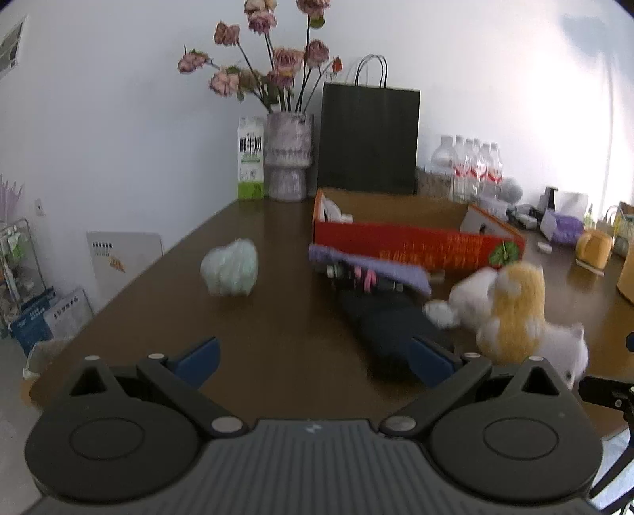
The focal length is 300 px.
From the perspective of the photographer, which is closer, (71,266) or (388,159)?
(388,159)

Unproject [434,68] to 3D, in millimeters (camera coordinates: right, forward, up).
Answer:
(357, 683, 584)

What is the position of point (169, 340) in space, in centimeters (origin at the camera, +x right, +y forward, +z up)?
(-14.3, 26.2, -7.4)

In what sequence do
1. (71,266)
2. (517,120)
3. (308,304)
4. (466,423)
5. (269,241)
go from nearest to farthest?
(466,423)
(308,304)
(269,241)
(517,120)
(71,266)

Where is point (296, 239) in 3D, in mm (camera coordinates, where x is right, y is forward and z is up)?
(-31, 522, 46)

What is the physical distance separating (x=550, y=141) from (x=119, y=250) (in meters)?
1.693

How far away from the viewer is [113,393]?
0.200 ft

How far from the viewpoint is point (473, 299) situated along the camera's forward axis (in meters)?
0.281

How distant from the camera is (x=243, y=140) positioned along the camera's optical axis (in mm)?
735

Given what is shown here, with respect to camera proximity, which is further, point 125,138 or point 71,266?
point 71,266

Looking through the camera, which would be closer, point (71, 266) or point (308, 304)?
point (308, 304)

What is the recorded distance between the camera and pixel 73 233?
102.0cm

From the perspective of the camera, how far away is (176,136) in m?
0.836

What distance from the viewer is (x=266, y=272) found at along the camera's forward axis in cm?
40.3

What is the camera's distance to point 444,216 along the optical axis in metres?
0.588

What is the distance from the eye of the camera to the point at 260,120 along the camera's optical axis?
2.393 ft

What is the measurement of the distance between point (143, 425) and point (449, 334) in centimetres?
29.6

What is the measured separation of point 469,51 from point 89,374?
1.050 metres

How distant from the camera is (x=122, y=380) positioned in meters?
0.077

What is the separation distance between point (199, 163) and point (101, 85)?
0.579m

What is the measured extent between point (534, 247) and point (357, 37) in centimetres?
74.3

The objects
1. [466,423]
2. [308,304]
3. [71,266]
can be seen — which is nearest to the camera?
[466,423]

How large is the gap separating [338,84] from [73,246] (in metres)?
1.310
